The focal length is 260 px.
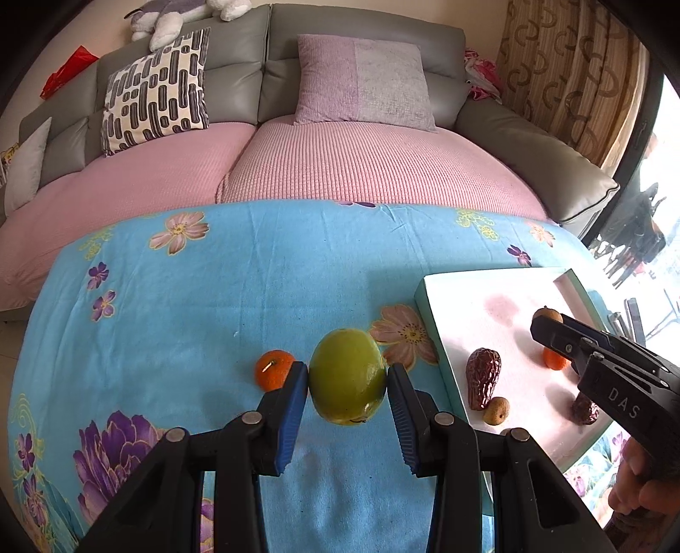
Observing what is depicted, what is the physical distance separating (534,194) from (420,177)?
356mm

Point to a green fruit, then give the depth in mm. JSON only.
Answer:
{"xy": [347, 377], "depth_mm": 109}

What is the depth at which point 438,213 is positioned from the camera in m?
0.366

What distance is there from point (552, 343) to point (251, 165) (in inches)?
20.20

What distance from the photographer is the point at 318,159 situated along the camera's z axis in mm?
429

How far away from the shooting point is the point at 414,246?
0.312 meters

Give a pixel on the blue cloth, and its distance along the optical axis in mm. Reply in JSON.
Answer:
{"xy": [212, 298], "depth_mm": 239}

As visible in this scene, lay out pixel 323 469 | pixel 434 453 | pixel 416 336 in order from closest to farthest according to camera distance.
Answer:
pixel 434 453, pixel 323 469, pixel 416 336

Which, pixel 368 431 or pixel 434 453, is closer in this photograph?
pixel 434 453

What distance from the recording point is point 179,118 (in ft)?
1.610

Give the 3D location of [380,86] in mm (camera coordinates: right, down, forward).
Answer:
(97, -578, 529)

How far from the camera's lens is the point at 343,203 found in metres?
0.353

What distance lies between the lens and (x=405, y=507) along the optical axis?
148 millimetres

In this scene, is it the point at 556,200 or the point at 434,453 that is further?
the point at 556,200

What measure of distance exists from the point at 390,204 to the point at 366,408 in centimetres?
32.9

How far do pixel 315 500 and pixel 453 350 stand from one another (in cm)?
17.8

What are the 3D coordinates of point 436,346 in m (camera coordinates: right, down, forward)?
(0.080, 0.041, 0.216)

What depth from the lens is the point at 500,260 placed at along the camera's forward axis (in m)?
0.320

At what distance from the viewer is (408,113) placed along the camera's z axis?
1.878 ft
